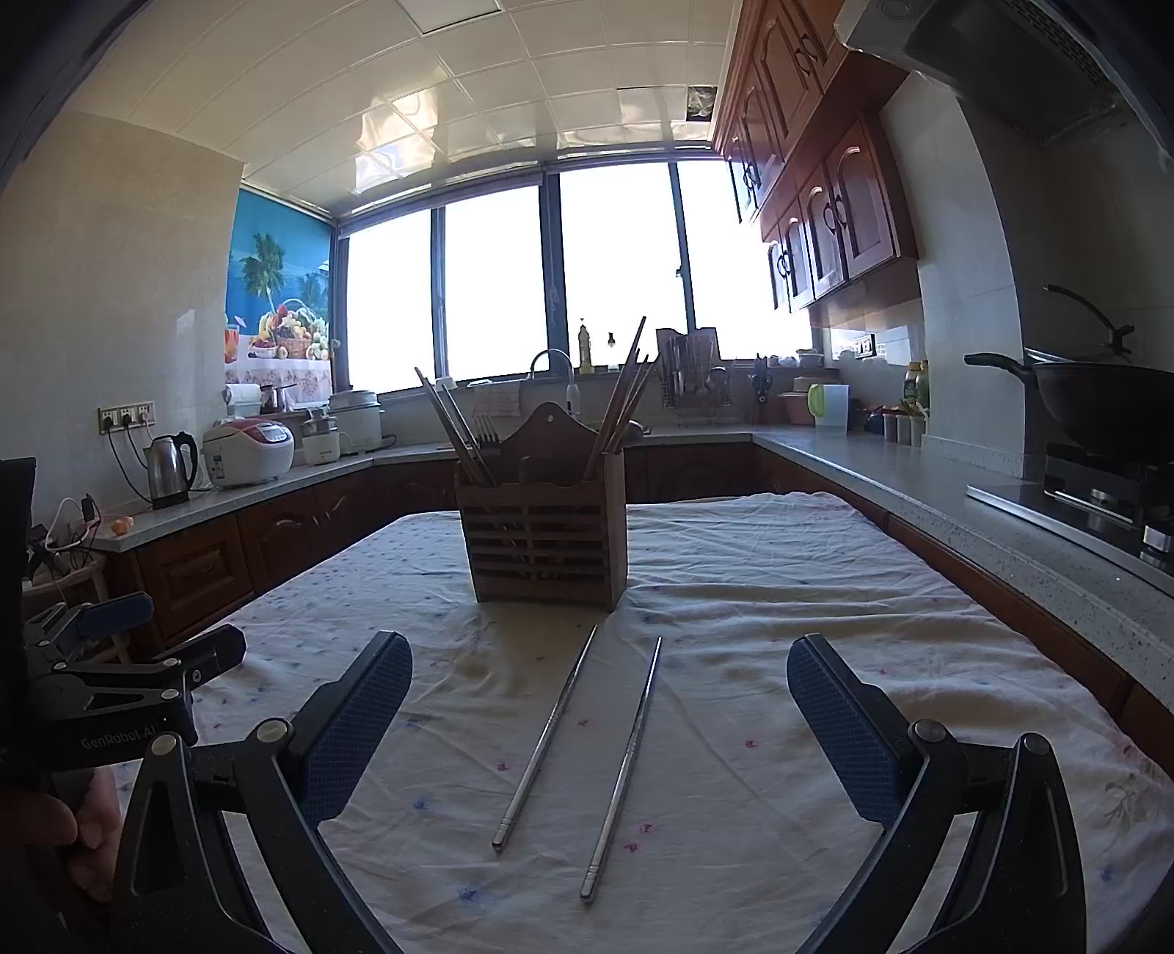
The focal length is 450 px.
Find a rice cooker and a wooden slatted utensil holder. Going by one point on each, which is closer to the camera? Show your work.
Rice cooker: at (246, 448), depth ≈ 107.8 cm
Wooden slatted utensil holder: at (544, 534), depth ≈ 39.4 cm
Compare the depths: 39.4 < 107.8
Closer to the camera: wooden slatted utensil holder
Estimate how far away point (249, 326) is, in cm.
152.8
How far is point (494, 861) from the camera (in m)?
0.146
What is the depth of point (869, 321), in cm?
142.0
